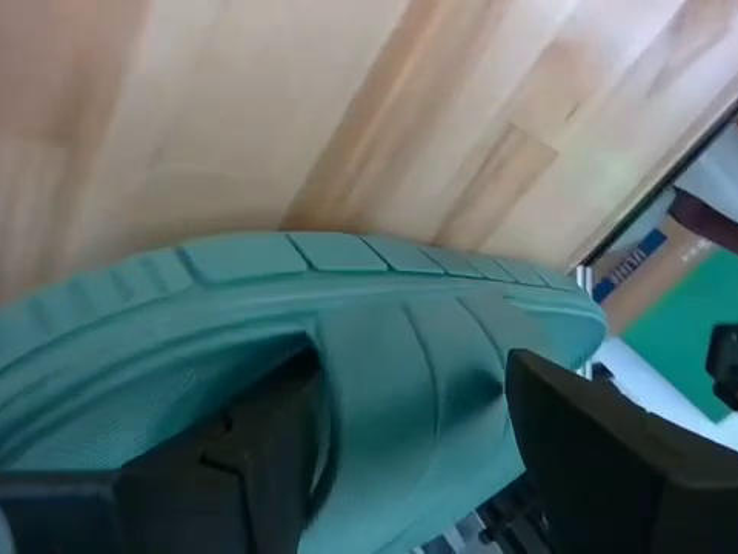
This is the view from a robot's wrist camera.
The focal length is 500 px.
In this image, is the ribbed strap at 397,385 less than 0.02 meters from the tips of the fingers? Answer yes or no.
yes

